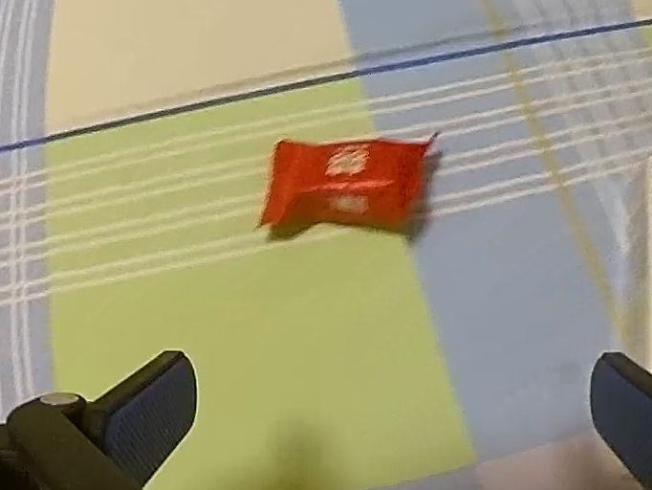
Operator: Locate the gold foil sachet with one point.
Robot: I can't find the gold foil sachet in this picture.
Operator: Where in the image can you see a red sachet?
Robot: (348, 185)
